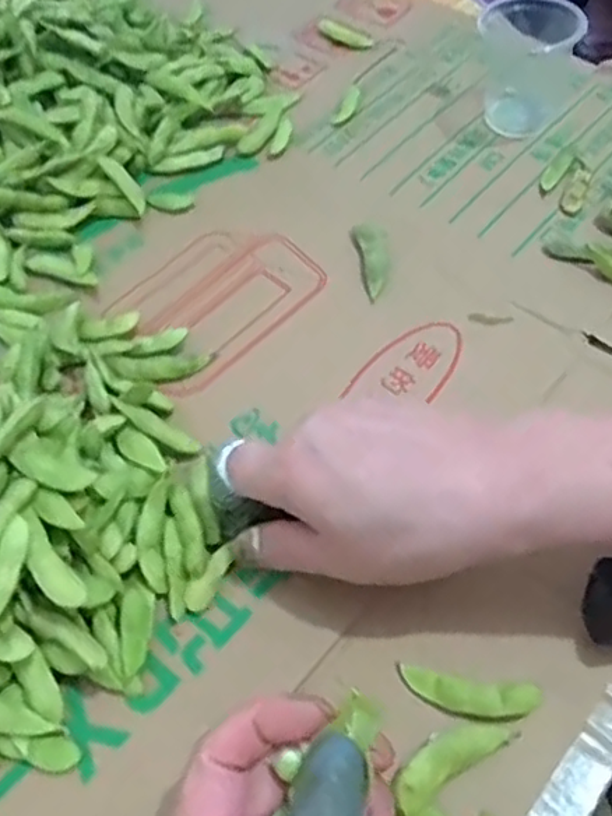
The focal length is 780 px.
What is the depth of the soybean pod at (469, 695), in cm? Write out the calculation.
Opposite edges: (400, 678), (541, 700)
Actual size ≈ 5.7 cm
Apparent size = √((541 − 400)² + (700 − 678)²) = 143 px
Distance = focal length × actual size / apparent size = 780 × 5.7 / 143 = 31.1 cm
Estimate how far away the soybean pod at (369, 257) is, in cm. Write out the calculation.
Opposite edges: (355, 225), (375, 301)
Actual size ≈ 4.6 cm
Apparent size = √((375 − 355)² + (301 − 225)²) = 79 px
Distance = focal length × actual size / apparent size = 780 × 4.6 / 79 = 45.4 cm
